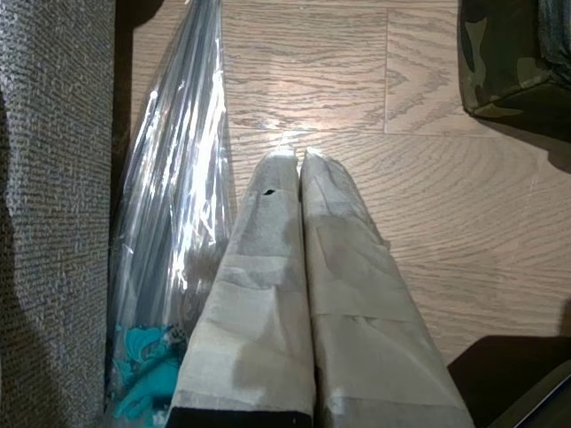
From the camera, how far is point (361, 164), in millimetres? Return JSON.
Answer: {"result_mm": 606}
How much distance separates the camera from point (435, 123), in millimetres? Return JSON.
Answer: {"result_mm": 607}
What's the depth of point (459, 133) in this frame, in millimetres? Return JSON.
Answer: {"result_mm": 608}
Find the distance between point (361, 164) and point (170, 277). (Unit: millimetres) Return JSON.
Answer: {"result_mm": 231}
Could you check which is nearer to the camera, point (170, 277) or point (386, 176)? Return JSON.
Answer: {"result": "point (170, 277)"}
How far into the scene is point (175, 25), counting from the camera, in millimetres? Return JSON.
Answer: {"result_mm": 595}
